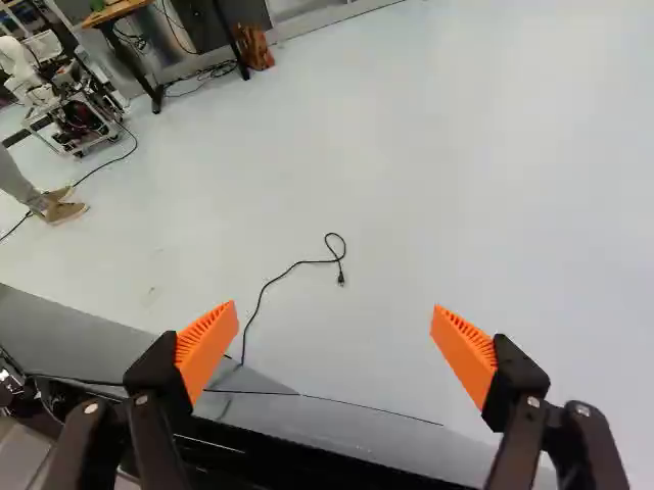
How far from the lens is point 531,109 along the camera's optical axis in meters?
1.437

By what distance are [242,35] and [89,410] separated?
3.086 m

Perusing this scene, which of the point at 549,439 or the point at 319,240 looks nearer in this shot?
the point at 549,439

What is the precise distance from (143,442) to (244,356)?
3.319 feet

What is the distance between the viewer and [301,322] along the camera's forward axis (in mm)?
1018

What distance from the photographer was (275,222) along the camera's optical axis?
1318 mm

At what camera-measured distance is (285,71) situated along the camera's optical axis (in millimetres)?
2266

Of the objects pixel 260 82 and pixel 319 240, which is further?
pixel 260 82

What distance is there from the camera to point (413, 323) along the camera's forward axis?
944 mm

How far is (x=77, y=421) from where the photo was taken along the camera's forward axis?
0.091 metres

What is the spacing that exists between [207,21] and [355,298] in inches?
121.38

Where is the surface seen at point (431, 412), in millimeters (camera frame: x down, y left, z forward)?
(512, -307, 792)

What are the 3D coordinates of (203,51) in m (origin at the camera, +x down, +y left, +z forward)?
(-2.126, 1.387, 2.477)

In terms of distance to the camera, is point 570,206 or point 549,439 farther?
point 570,206

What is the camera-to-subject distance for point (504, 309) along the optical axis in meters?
0.912

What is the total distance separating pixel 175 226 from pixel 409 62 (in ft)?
7.061

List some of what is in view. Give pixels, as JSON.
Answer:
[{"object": "black cable", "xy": [315, 261]}]

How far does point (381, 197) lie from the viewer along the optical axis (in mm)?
1285
